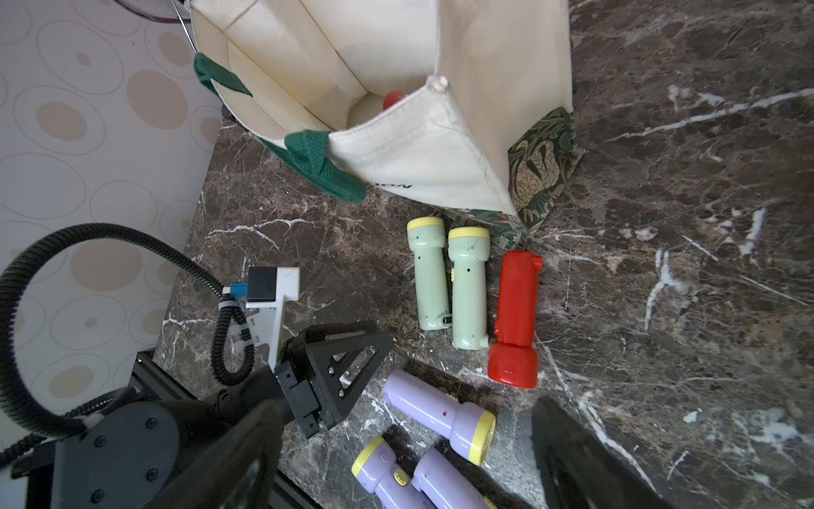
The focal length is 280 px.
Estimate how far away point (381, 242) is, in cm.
40.3
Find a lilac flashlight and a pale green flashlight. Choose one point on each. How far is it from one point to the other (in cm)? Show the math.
Lilac flashlight: pixel (462, 423), depth: about 27.6 cm
Pale green flashlight: pixel (470, 237), depth: about 30.1 cm
Gap across the image: about 16.9 cm
Depth gap = 30.1 - 27.6 = 2.5 cm
Distance = sqrt(gap across the image^2 + depth gap^2) = sqrt(16.9^2 + 2.5^2) = 17.1 cm
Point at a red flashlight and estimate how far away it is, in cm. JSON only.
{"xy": [513, 354], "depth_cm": 26.6}
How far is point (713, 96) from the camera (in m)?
0.265
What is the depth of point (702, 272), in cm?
24.7
